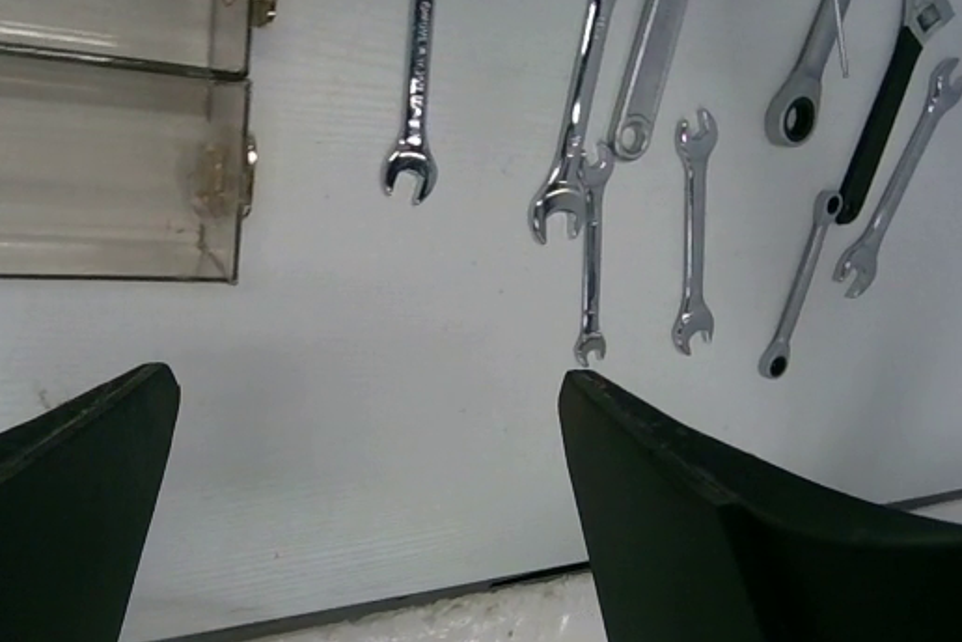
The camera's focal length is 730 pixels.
The straight-line distance between the gripper tips and the ratchet wrench @ column 660, row 21 is 0.344 meters.
